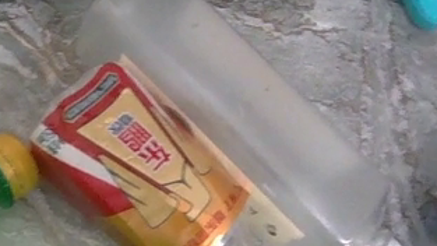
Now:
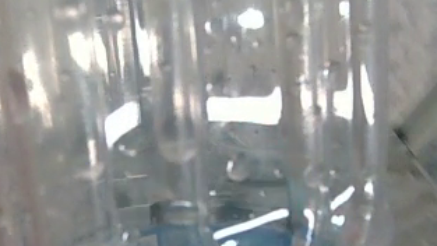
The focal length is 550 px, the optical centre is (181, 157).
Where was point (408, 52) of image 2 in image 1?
out of view
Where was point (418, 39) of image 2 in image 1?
out of view
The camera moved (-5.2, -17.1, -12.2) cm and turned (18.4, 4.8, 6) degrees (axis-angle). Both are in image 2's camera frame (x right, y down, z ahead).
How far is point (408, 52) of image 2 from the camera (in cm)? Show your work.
In image 1: out of view, so can't triangulate
Depth: about 72.9 cm
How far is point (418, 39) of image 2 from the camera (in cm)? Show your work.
In image 1: out of view, so can't triangulate
Depth: about 71.4 cm
